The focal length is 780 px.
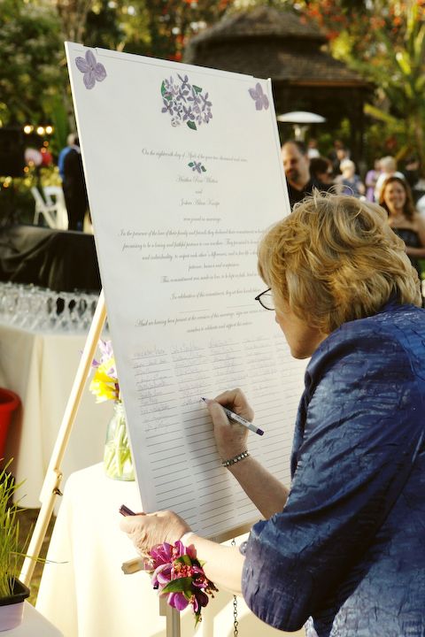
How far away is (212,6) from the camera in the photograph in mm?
22328

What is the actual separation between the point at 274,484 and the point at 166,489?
23cm

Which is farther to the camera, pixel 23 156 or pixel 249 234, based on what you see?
pixel 23 156

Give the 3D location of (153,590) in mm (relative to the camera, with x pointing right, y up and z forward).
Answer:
(-147, -678, 1933)

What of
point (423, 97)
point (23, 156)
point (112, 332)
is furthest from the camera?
point (423, 97)

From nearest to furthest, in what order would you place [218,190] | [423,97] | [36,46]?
1. [218,190]
2. [36,46]
3. [423,97]

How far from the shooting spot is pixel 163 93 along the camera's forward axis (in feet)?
6.04

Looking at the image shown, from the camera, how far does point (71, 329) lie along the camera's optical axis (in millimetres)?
3762

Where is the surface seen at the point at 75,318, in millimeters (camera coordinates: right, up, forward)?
(-664, -2, 3771)

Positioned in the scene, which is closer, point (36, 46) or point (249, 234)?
point (249, 234)

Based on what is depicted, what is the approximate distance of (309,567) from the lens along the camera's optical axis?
1.16 metres

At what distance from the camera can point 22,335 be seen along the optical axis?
3750 millimetres

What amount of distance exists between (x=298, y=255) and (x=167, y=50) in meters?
21.9

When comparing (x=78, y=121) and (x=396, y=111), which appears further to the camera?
(x=396, y=111)

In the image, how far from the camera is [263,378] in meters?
1.93

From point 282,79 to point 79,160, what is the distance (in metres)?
9.59

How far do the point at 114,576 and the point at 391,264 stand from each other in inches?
44.8

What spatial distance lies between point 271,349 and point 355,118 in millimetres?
15945

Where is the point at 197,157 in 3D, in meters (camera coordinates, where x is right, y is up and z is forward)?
(-0.04, 0.39, 1.89)

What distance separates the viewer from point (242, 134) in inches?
80.2

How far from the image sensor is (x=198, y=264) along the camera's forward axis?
1831 mm

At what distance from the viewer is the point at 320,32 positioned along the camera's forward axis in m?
17.2

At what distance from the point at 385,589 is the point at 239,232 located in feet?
3.45
